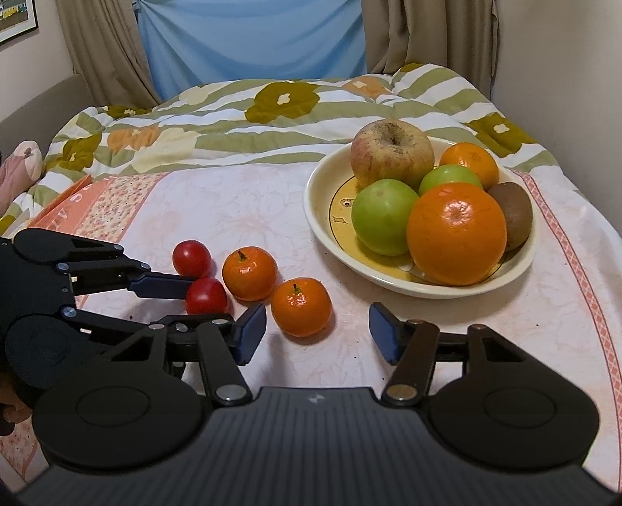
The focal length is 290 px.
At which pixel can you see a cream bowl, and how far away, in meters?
(323, 230), 0.200 meters

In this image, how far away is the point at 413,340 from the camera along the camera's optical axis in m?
0.084

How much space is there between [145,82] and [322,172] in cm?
150.3

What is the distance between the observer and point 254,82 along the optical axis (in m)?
0.987

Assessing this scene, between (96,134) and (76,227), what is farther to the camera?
(96,134)

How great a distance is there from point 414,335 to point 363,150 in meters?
0.168

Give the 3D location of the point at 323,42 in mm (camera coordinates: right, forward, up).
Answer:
(41, 1188, 964)

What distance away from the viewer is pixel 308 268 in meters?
0.217

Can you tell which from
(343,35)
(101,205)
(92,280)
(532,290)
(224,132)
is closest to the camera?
(92,280)

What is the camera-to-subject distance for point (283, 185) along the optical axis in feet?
0.961

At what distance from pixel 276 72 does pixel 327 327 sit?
144.8 cm

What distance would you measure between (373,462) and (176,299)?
206mm

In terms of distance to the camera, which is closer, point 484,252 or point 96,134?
point 484,252

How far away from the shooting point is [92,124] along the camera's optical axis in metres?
0.932

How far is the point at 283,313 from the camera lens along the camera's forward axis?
6.57 inches

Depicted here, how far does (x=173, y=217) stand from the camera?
0.907 ft

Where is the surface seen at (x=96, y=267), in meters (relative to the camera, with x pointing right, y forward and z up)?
(-0.129, 0.136, -0.017)

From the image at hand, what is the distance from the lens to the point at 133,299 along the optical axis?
208mm
